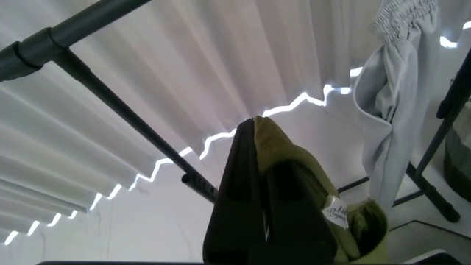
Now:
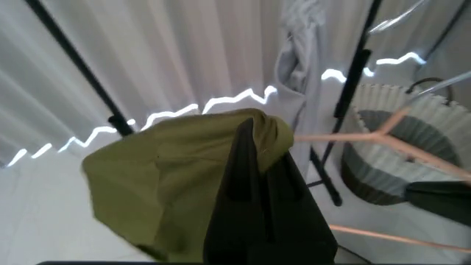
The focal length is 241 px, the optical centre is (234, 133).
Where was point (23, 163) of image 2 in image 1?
[101, 205]
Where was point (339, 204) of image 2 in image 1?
[455, 219]
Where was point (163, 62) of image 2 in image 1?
[211, 86]
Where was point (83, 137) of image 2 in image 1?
[147, 172]
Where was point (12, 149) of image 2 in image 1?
[91, 194]
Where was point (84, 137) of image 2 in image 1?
[148, 172]
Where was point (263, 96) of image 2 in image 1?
[322, 98]
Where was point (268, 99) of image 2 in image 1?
[329, 99]
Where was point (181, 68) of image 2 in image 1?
[230, 88]
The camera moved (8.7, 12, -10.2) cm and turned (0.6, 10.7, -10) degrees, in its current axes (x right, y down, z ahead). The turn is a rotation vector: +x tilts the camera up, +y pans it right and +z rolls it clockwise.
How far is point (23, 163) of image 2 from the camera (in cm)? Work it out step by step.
In image 1: (101, 205)
Lens distortion: small
Without the rotation = (101, 205) rotated by (-0.6, -10.7, 10) degrees = (21, 186)
Parallax in y = 186 - 163 = 23 px
Pixels from centre = 186 - 133 = 53 px
Depth = (focal length * move down - pixels from centre * move ahead) / parallax = (241 * 12 - 53 * (-10.2)) / 23 = (2892 - (-540.6)) / 23 = 3432.6 / 23 = 149.2 cm
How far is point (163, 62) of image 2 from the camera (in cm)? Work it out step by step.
In image 1: (211, 86)
Lens distortion: small
Without the rotation = (211, 86) rotated by (-0.6, -10.7, 10) degrees = (173, 80)
Parallax in y = 80 - 62 = 18 px
Pixels from centre = 80 - 133 = -53 px
Depth = (focal length * move down - pixels from centre * move ahead) / parallax = (241 * 12 - (-53) * (-10.2)) / 18 = (2892 - 540.6) / 18 = 2351.4 / 18 = 130.6 cm
